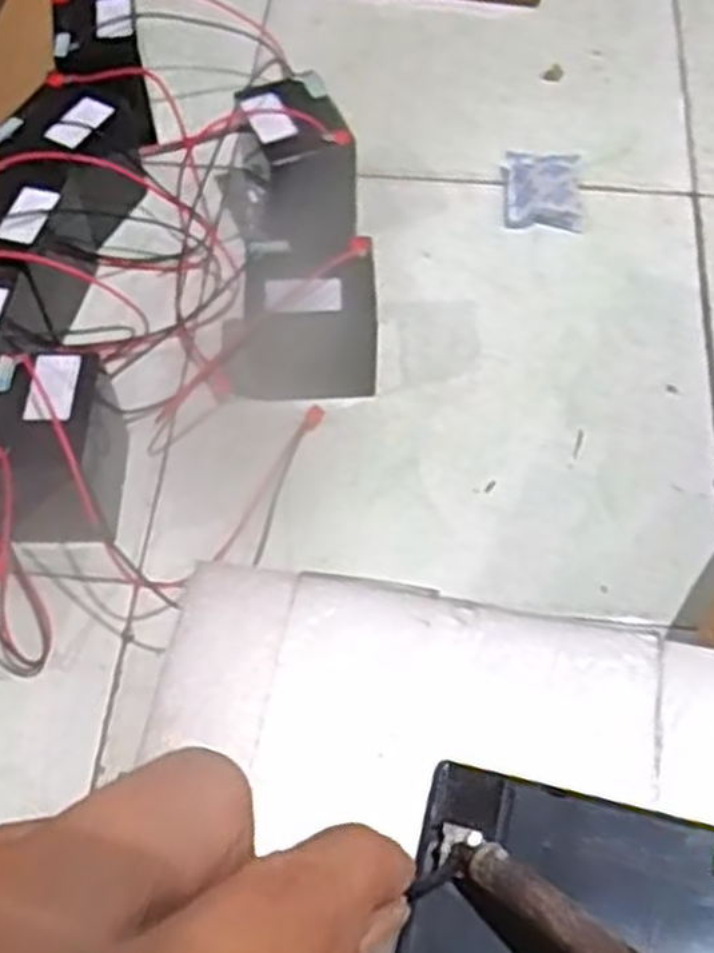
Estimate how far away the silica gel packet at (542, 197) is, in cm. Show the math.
Endpoints: (503, 193), (581, 193)
Physical size ≈ 6.6 cm
Size in the image = 581 - 503 = 78 px
Focal length ≈ 1020 px
Distance from the camera = focal length * physical size / size in the image = 1020 * 6.6 / 78 = 86.3 cm
